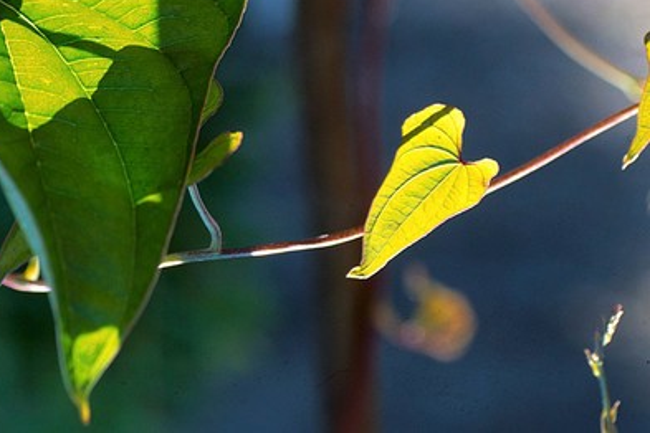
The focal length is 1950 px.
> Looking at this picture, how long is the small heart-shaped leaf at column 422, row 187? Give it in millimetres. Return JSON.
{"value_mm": 28}
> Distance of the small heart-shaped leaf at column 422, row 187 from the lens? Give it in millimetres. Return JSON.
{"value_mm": 288}
